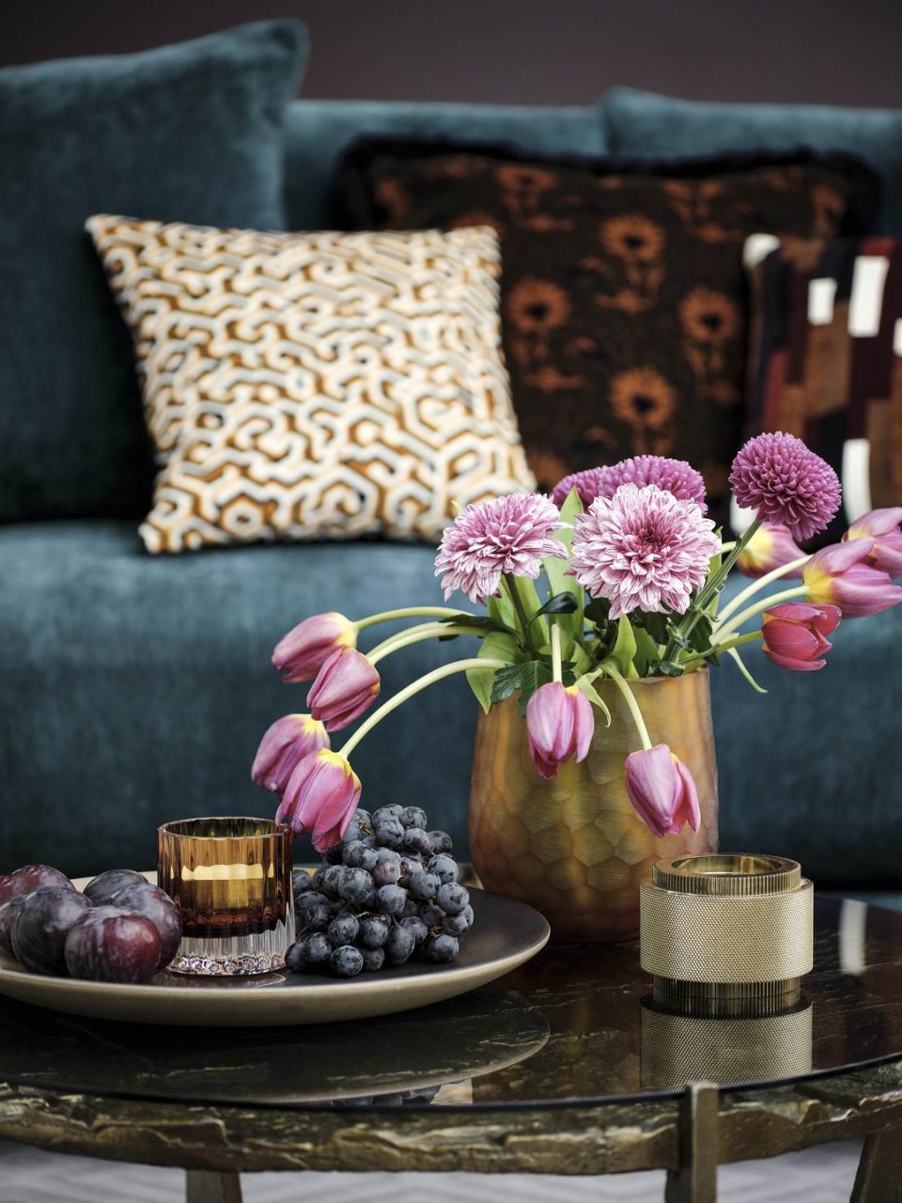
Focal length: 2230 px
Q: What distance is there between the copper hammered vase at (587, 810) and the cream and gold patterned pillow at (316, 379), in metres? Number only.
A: 1.09
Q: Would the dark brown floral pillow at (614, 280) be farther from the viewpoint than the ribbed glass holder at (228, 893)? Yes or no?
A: yes
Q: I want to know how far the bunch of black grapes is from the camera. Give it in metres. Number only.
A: 1.29
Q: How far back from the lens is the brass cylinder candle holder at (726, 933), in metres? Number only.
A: 1.29
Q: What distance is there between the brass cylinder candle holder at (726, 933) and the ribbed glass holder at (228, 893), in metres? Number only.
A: 0.29
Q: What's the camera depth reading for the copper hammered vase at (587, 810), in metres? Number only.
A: 1.42
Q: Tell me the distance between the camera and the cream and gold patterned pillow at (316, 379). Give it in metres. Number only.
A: 2.42
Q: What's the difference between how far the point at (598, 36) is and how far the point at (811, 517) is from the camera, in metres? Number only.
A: 2.17
